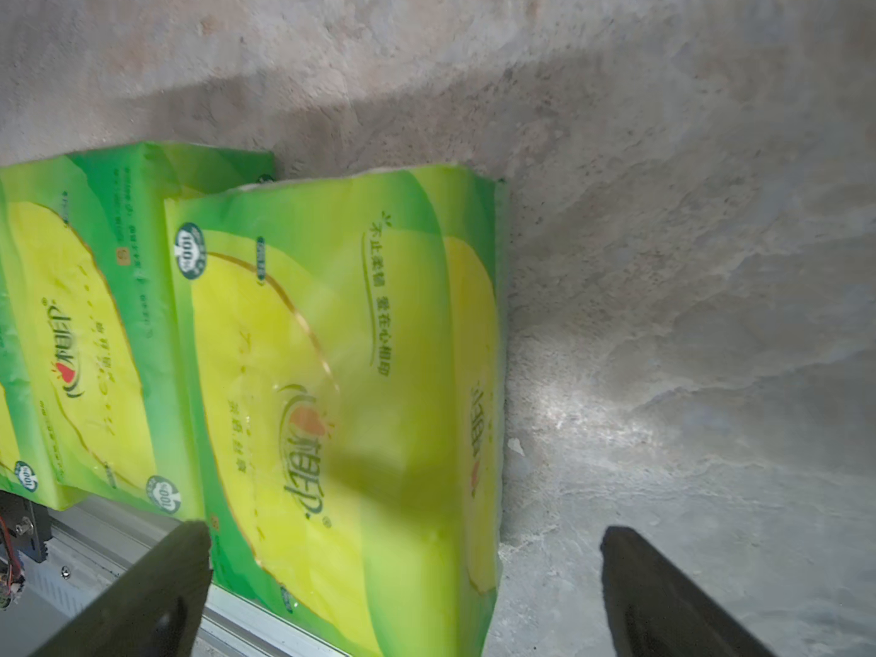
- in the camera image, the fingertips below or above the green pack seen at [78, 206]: below
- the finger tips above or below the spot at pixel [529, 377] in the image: below
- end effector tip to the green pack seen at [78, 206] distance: 153 mm
